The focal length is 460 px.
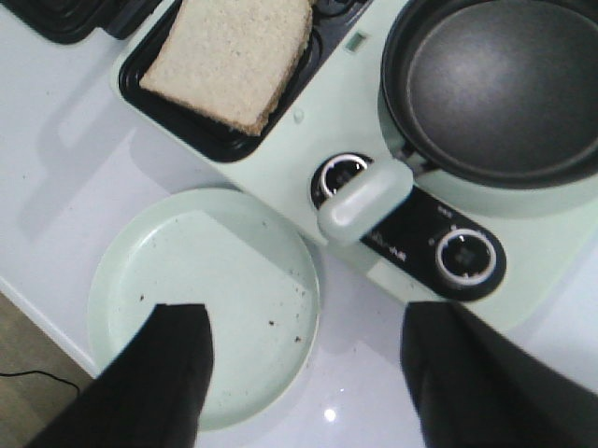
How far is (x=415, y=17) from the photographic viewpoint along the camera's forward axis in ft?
0.966

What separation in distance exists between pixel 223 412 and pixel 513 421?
0.294m

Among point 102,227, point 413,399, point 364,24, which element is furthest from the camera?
point 102,227

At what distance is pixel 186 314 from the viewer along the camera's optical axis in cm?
10.2

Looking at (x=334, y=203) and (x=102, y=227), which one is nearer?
(x=334, y=203)

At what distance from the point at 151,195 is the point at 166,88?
98 mm

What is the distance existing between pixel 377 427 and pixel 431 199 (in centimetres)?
16.1

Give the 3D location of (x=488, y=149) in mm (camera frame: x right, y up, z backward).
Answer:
(113, 39, -280)

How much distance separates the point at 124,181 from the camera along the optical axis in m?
0.398

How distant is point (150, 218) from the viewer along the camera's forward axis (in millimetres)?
372

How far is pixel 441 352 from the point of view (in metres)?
0.090

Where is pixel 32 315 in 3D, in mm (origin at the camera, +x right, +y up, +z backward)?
(-226, -84, -386)

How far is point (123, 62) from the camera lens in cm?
35.6

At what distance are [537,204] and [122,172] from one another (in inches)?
12.73

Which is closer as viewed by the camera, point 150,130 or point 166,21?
point 166,21

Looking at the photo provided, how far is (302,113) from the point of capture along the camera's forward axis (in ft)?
1.024

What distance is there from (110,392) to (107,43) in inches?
16.95

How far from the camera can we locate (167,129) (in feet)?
1.080

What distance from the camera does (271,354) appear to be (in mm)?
335

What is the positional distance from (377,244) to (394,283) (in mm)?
26

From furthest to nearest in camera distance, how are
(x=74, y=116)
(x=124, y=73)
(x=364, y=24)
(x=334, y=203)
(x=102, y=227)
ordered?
(x=74, y=116)
(x=102, y=227)
(x=124, y=73)
(x=364, y=24)
(x=334, y=203)

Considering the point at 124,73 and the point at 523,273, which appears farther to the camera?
the point at 124,73

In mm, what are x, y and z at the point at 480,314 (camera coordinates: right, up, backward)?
(103, -58, -266)
